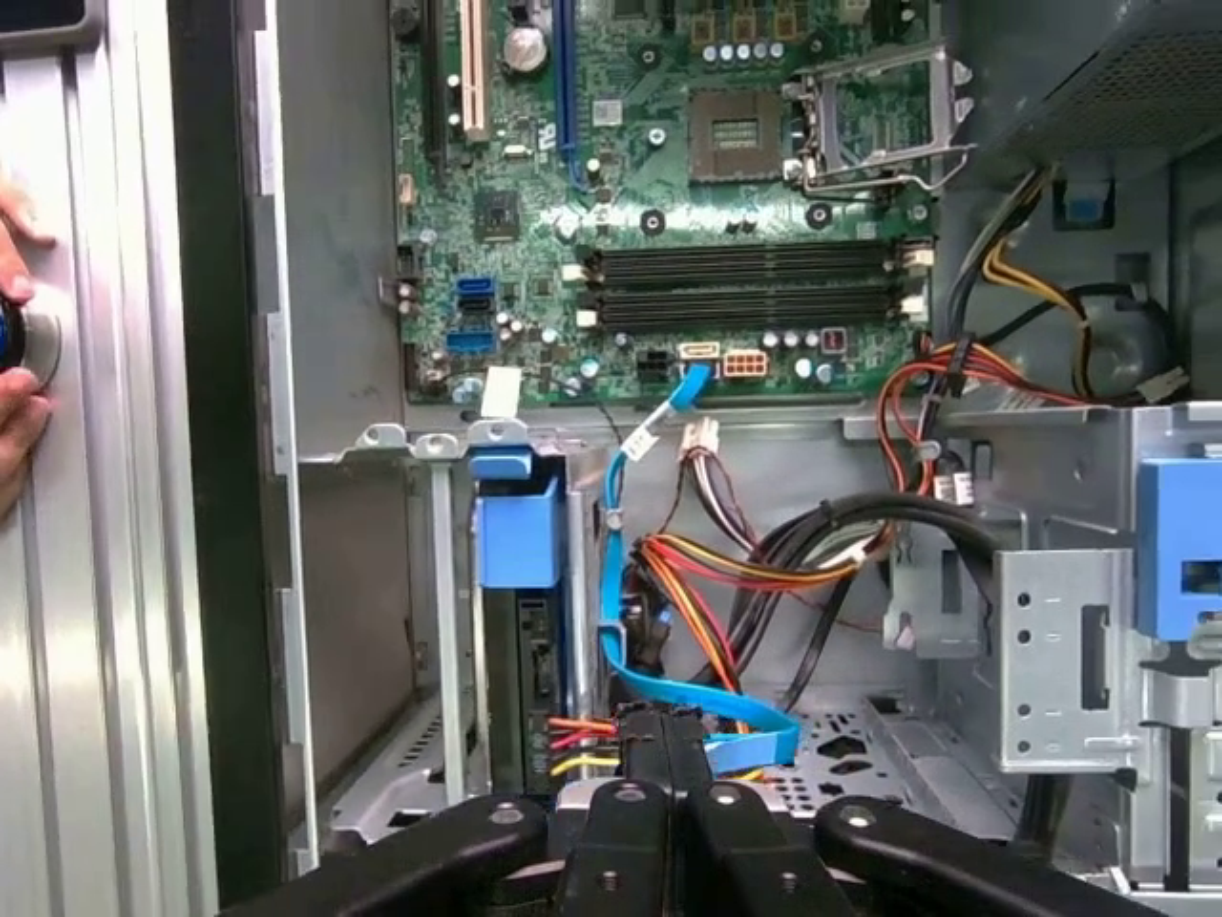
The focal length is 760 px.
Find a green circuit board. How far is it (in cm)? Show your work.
Position in the image: (516, 211)
Edges: (398, 202), (932, 202)
Apparent size = 932 - 398 = 534 px
Real size ~ 24.6 cm
Distance = focal length * real size / apparent size = 760 * 24.6 / 534 = 35.0 cm
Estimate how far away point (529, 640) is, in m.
0.223
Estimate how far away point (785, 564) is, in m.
0.312
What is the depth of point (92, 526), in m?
0.398
